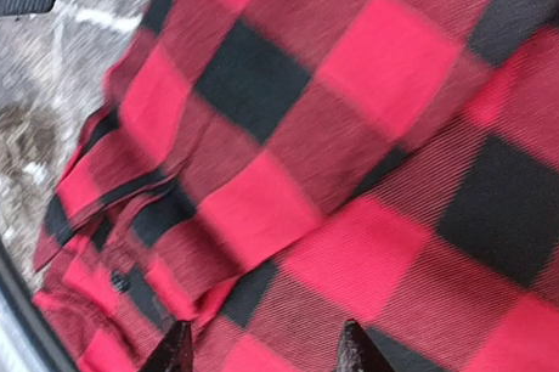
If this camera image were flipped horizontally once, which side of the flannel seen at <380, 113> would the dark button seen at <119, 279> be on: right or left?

Right.

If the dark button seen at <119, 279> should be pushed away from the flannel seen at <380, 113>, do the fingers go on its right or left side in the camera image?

Right.

